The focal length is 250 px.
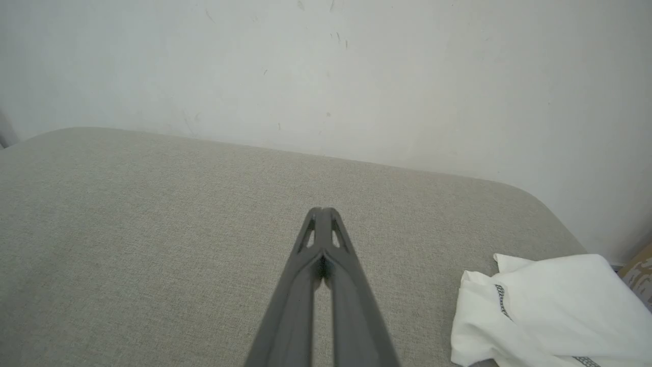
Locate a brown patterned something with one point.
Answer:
(643, 272)

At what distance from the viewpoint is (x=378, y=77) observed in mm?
540

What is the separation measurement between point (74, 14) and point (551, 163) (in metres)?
1.195

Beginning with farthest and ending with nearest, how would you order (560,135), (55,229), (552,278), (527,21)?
(560,135), (527,21), (55,229), (552,278)

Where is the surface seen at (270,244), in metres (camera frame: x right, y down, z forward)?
(-0.061, 0.070, 0.285)

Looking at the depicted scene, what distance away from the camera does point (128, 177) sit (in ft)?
1.221

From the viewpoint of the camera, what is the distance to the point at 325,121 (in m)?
0.613

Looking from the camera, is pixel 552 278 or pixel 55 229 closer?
pixel 552 278

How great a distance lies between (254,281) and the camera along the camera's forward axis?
24.8 centimetres

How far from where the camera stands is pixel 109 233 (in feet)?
0.917

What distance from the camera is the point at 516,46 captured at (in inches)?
18.45

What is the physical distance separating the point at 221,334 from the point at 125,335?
8.0cm

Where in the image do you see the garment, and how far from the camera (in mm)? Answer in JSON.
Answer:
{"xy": [550, 306], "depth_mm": 216}

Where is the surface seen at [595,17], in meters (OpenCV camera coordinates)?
(0.495, -0.303, 0.420)

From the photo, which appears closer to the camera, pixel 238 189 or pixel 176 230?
pixel 176 230

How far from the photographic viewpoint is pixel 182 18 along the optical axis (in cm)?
53.2

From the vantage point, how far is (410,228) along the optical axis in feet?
1.091

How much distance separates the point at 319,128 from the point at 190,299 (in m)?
0.479

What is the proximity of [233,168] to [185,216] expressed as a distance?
5.07 inches
